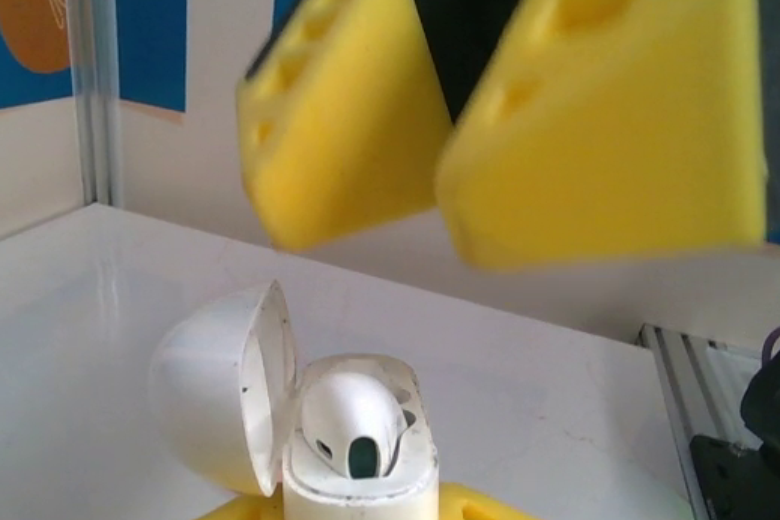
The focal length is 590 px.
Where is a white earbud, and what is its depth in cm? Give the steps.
Location: (352, 421)
Endpoints: (352, 371), (352, 477)
Span in the image = 477 - 371 = 106 px
Real span ≈ 1.3 cm
Depth = focal length · real span / span in the image = 590 · 1.3 / 106 = 7.2 cm
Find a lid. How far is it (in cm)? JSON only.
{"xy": [223, 368], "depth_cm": 7.0}
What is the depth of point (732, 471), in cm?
45.8
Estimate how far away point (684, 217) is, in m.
0.07
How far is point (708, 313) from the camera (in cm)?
65.9
